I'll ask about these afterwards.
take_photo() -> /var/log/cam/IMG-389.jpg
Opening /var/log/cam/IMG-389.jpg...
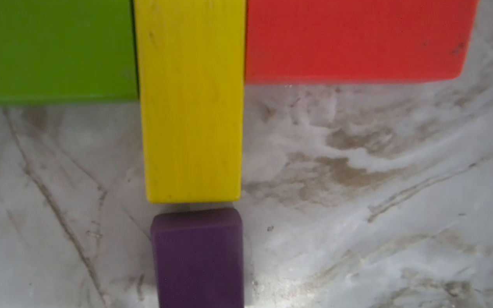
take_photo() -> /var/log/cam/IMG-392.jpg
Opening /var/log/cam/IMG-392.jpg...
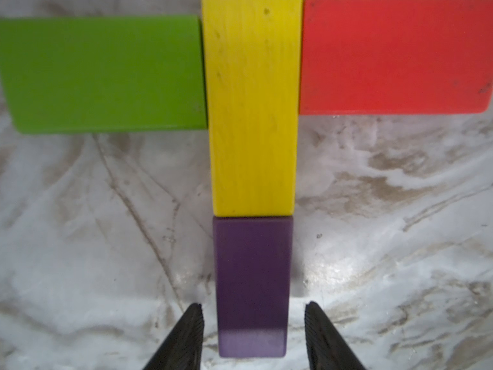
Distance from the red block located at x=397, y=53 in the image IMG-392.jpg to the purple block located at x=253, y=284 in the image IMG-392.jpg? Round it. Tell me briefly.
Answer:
Looks like 9cm.
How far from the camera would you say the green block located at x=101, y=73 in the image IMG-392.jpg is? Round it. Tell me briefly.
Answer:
The green block located at x=101, y=73 in the image IMG-392.jpg sits about 7cm away.
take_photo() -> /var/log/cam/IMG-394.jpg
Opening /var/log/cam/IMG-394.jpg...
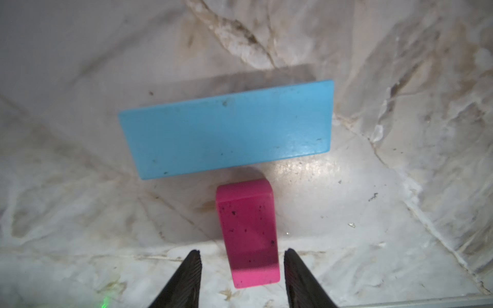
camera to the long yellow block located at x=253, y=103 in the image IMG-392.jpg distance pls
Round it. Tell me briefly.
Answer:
About 7cm.
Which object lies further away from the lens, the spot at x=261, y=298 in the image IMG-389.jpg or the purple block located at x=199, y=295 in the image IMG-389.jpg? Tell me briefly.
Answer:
The spot at x=261, y=298 in the image IMG-389.jpg is the more distant one.
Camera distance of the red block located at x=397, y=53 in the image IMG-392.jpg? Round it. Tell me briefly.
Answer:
Looks like 6cm.
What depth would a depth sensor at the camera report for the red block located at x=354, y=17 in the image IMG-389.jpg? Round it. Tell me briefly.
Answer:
The red block located at x=354, y=17 in the image IMG-389.jpg sits about 8cm away.
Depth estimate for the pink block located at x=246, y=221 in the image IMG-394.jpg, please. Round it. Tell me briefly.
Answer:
About 9cm.
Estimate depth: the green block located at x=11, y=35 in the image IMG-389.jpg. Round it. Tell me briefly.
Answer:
Depth: 6cm.
